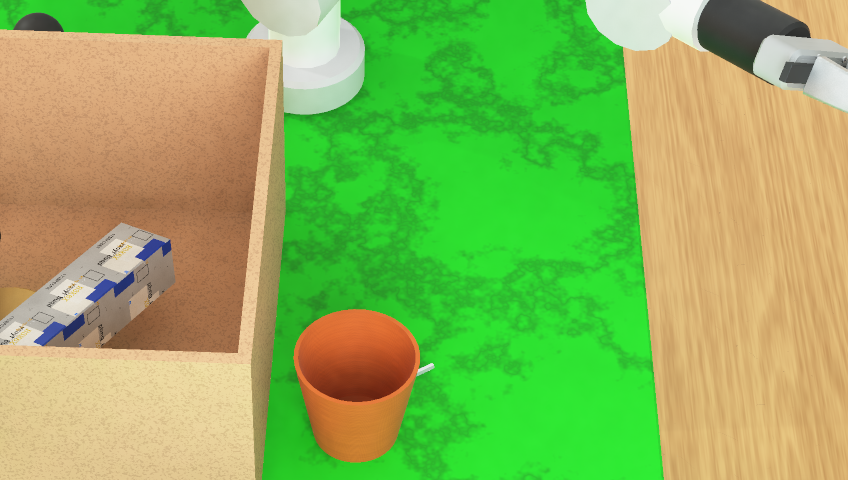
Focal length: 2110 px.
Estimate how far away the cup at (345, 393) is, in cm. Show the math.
Actual size ≈ 10.1 cm
Edge pixels: (327, 452), (371, 311)
Size in the image = √((371 − 327)² + (452 − 311)²) = 148 px
Distance = focal length × actual size ÷ size in the image = 2110 × 10.1 ÷ 148 = 144.0 cm
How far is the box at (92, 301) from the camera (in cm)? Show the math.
Actual size ≈ 5.7 cm
Edge pixels: (66, 268), (117, 332)
Size in the image = √((117 − 66)² + (332 − 268)²) = 82 px
Distance = focal length × actual size ÷ size in the image = 2110 × 5.7 ÷ 82 = 146.7 cm
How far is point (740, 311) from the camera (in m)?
2.57
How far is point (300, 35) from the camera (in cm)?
162.5
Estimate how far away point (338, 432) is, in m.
1.42
